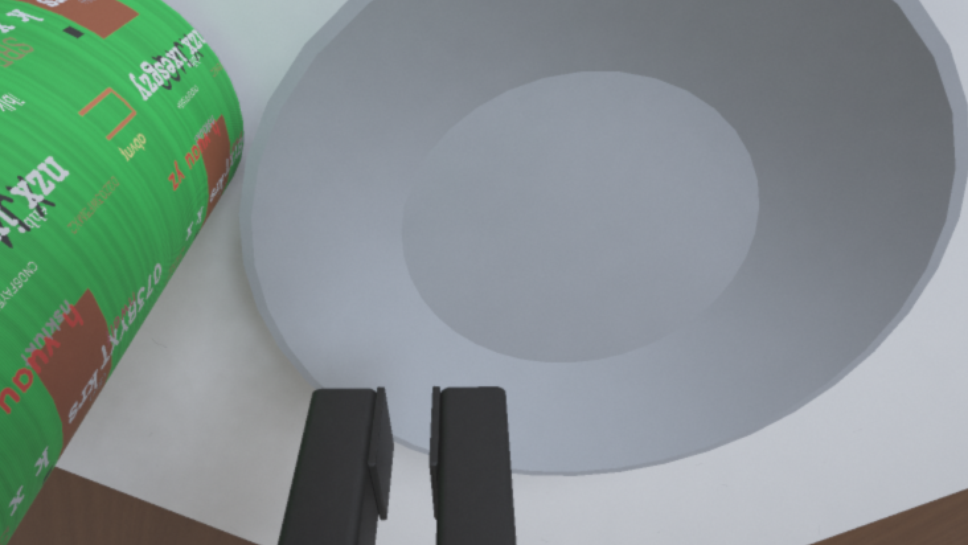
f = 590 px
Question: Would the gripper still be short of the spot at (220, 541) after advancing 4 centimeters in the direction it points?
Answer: yes

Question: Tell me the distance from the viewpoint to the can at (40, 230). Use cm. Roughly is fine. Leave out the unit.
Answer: 9

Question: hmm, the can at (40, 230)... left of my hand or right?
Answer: left

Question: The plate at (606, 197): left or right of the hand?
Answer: right

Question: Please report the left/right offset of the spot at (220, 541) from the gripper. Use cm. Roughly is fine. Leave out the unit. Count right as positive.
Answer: -12

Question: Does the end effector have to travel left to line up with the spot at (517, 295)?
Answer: no

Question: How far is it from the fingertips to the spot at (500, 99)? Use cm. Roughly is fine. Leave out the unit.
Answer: 8

